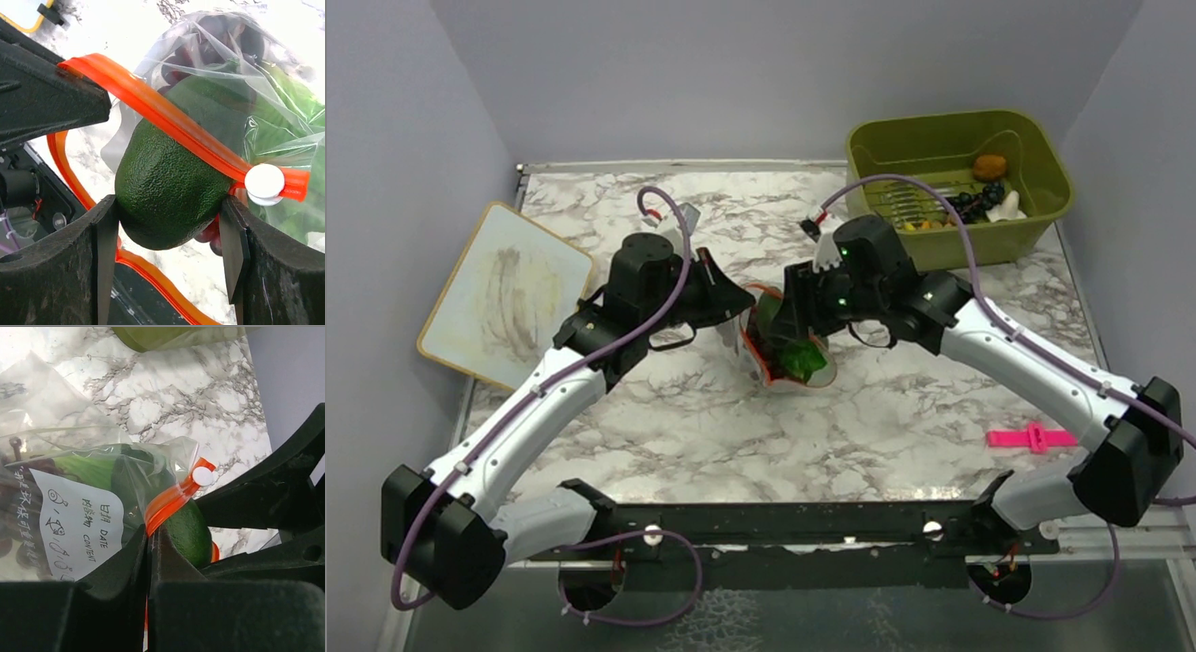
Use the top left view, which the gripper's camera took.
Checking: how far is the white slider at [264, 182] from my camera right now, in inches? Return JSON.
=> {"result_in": 4.7}
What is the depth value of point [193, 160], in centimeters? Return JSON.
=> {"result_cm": 12.3}
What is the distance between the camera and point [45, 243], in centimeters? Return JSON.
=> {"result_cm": 8.9}
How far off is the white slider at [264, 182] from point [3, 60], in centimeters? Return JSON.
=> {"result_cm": 11.1}
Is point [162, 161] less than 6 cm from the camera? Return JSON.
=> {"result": false}
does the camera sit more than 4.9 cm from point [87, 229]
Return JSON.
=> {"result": true}
